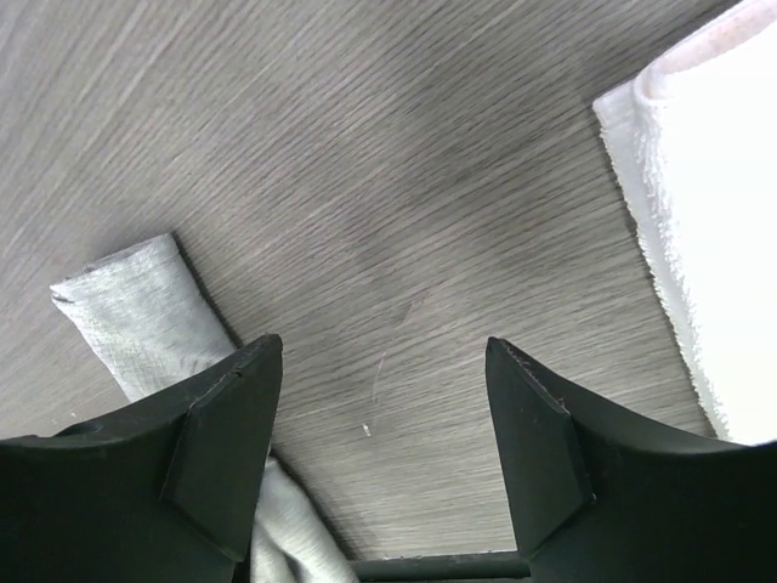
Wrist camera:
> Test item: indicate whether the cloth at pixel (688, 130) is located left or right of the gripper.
Right
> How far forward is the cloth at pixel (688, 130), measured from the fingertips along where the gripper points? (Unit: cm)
About 1.2 centimeters
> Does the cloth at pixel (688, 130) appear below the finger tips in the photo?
No
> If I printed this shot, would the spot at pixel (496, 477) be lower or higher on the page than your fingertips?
Lower
